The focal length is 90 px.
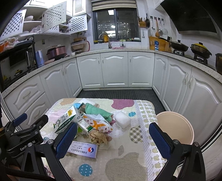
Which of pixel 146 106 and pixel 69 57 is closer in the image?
pixel 146 106

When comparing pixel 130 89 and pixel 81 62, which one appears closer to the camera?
pixel 81 62

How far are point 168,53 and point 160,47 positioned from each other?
0.737 metres

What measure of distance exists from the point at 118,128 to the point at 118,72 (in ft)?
4.176

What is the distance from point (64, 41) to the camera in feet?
4.555

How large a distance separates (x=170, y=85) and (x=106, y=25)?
1.889m

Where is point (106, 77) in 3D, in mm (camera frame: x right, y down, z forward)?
(-90, -386, 1515)

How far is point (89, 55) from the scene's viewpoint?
1306 mm

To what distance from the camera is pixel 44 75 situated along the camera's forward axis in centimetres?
67.1

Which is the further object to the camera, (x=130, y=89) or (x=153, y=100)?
(x=130, y=89)

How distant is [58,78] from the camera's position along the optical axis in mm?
927

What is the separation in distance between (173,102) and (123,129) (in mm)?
814

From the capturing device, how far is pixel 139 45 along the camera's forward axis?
1.562 m

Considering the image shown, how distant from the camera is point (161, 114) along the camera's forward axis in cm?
42.0

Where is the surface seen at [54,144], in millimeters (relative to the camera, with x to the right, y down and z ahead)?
(-54, 43, 61)

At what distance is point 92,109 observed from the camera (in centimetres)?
32.3

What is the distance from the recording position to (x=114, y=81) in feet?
5.068
